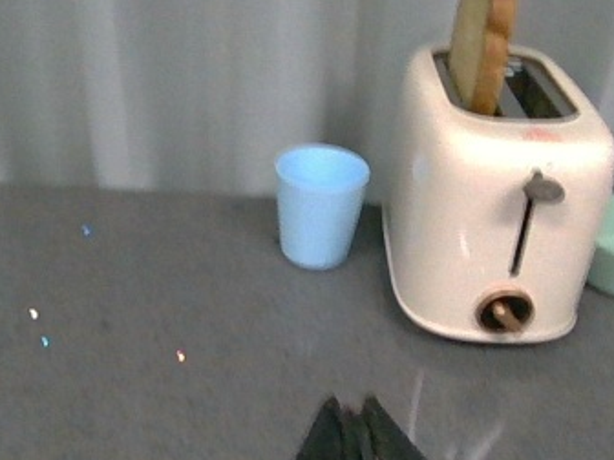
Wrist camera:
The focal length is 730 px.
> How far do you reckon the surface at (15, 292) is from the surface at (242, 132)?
Roughly 26.0cm
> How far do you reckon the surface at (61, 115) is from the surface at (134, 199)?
Roughly 10.7cm
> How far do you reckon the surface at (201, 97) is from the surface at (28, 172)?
Roughly 20.0cm
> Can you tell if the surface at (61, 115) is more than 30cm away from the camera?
Yes
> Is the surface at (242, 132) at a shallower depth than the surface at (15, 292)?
No
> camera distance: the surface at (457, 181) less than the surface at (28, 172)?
Yes
